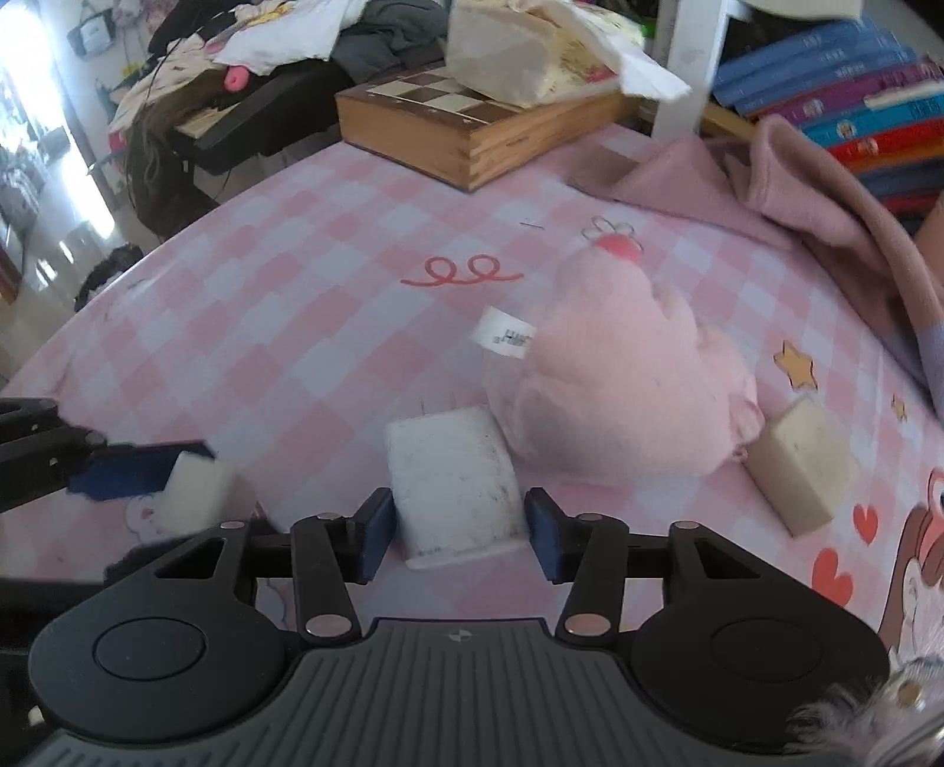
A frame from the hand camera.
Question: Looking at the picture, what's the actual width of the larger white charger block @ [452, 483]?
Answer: 39 mm

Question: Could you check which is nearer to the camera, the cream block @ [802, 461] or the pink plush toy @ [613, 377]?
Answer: the pink plush toy

